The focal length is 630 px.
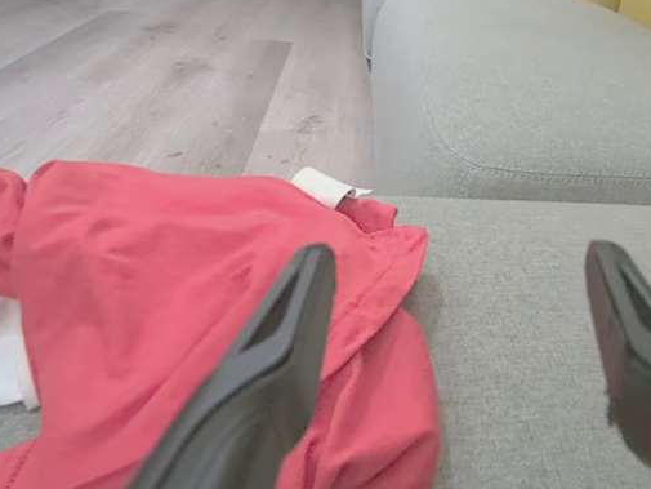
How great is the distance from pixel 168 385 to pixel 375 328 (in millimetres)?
67

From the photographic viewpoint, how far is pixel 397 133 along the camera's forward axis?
787 mm

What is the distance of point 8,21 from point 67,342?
2482 millimetres

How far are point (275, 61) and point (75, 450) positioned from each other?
1.97 metres

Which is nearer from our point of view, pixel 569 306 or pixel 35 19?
pixel 569 306

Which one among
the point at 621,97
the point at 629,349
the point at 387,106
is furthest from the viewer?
the point at 387,106

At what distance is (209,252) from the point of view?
0.841 feet

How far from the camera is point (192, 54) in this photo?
2.09 metres

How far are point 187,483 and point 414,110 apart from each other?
27.31 inches

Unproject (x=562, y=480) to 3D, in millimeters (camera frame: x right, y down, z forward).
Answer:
(80, 80, 204)

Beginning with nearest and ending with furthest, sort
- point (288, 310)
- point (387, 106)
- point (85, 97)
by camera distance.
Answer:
1. point (288, 310)
2. point (387, 106)
3. point (85, 97)

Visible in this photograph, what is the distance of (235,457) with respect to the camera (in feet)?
0.24

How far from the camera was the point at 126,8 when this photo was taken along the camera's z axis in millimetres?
2658

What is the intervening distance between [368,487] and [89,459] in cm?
8.0

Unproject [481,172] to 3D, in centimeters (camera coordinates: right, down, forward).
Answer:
(14.5, -6.7, 57.1)

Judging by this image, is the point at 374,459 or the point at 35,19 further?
the point at 35,19

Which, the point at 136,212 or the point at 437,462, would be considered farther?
the point at 136,212

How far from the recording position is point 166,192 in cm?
30.5

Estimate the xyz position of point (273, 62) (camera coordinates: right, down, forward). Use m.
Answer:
(-0.157, -0.580, 2.057)

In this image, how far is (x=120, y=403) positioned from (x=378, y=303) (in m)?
0.09

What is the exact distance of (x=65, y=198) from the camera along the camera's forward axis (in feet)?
0.91

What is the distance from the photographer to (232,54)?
2114mm

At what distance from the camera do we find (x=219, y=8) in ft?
9.12
